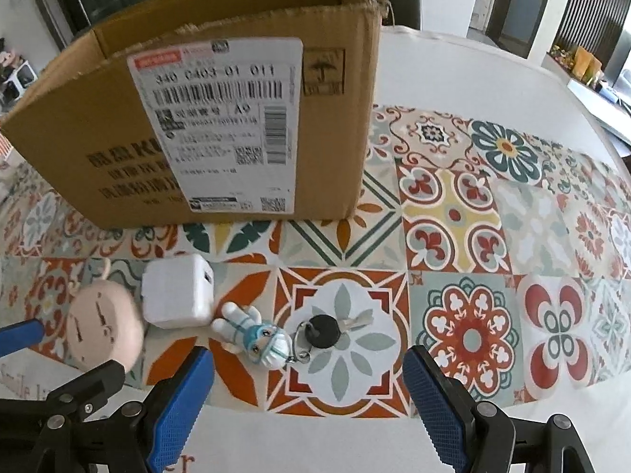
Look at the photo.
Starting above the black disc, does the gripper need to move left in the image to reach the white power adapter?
Yes.
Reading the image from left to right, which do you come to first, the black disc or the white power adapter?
The white power adapter.
